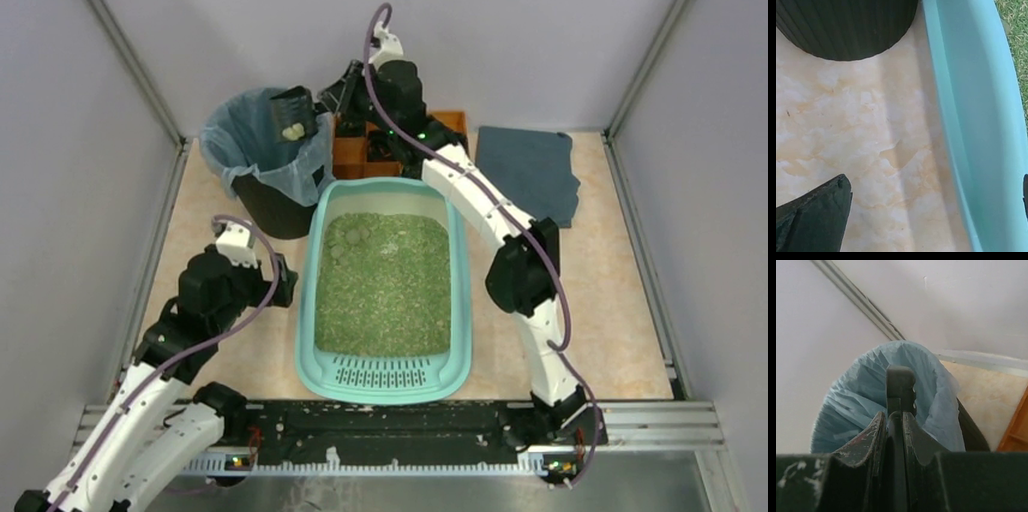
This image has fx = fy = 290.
The distance from the tabletop at pixel (796, 137) to the bin at pixel (835, 1) is 160 mm.
From the lens, the bin at pixel (835, 1) is about 270 mm away.
The estimated depth of the tabletop at pixel (796, 137) from the camera is 353 mm.
